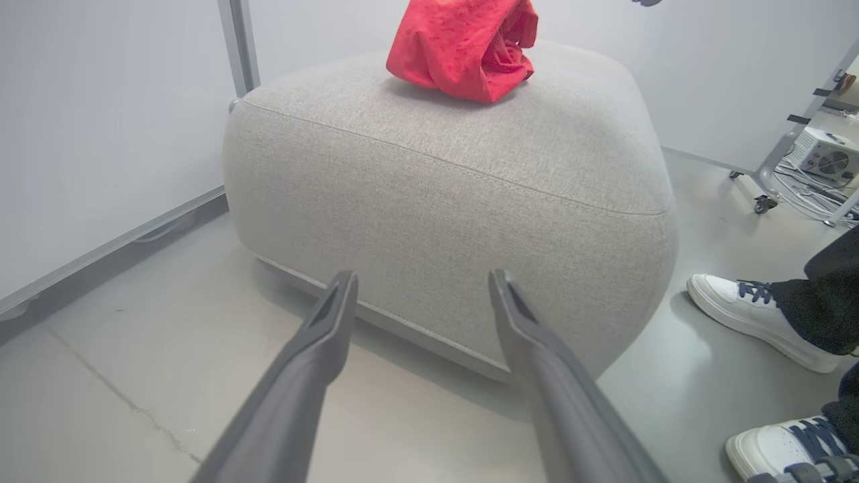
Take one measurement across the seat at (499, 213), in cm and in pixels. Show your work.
Physical size ~ 52.7 cm
Edge pixels: (237, 232), (674, 201)
Apparent size = sqrt((674 - 237)**2 + (232 - 201)**2) = 438 px
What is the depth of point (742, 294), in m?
0.598
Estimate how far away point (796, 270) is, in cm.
81.1
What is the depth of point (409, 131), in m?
0.323
